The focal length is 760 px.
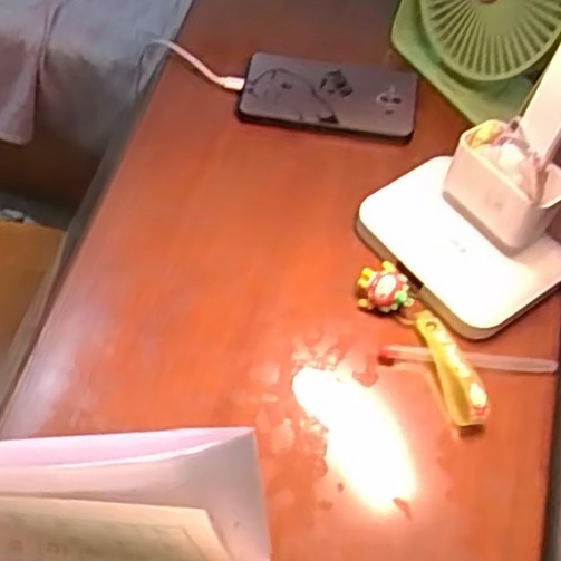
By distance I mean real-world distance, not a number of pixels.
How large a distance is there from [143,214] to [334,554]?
0.31 m

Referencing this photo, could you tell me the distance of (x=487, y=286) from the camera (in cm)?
57.9

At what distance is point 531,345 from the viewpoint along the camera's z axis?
565 mm

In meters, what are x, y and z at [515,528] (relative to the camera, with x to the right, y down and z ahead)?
(0.150, 0.160, 0.497)

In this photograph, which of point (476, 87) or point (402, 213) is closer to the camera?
point (402, 213)

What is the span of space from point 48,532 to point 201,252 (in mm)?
316

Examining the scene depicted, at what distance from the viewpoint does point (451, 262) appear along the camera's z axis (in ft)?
1.93

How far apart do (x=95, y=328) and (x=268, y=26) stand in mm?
405

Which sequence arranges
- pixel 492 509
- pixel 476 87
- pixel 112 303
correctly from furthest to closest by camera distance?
pixel 476 87, pixel 112 303, pixel 492 509

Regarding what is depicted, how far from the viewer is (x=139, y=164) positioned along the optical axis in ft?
2.11

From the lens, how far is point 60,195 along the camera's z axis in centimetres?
148.0

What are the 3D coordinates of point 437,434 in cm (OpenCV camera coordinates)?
(10.7, 10.6, 52.9)

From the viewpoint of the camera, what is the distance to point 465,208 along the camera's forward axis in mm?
583

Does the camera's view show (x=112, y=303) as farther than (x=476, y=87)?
No

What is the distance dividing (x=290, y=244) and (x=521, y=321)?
0.18 metres

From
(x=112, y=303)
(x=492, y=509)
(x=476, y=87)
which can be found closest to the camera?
(x=492, y=509)

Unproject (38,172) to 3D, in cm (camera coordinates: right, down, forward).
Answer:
(-46.5, -20.7, 143.7)

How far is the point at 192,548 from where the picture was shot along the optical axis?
1.048ft

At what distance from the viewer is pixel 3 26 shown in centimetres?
122.1

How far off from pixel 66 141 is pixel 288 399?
937mm

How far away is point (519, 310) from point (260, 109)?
0.896 ft

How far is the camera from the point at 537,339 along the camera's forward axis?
0.57 metres

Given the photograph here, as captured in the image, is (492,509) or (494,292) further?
(494,292)
